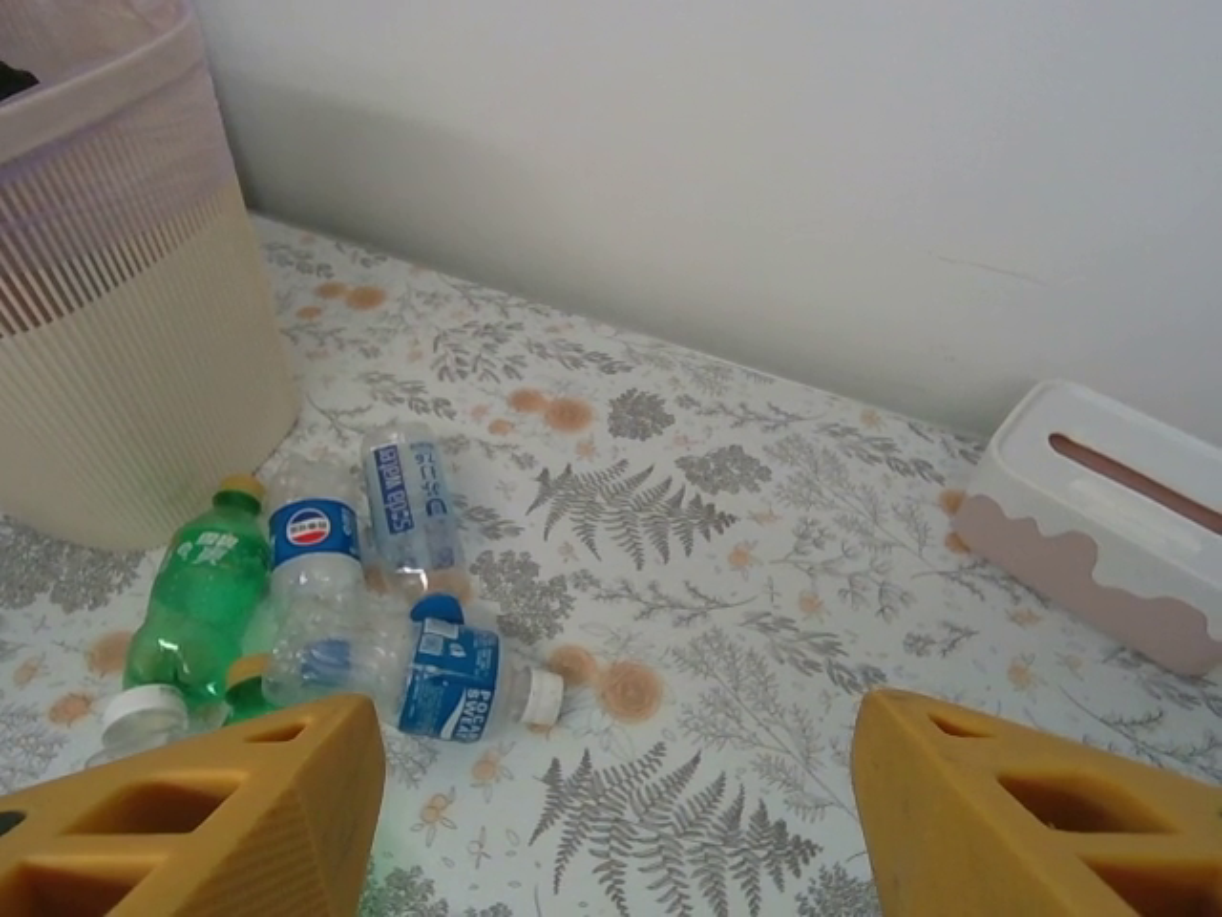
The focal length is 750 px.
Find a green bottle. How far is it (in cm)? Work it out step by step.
Position in the image: (210, 583)
Edges: (158, 570), (254, 607)
Size in pixels = √((254 - 158)² + (607 - 570)²) = 103 px
True size ≈ 6.0 cm
Depth = focal length × true size / size in pixels = 750 × 6.0 / 103 = 43.7 cm
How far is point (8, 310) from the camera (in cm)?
38.4
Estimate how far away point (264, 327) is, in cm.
53.5
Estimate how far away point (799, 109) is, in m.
0.568
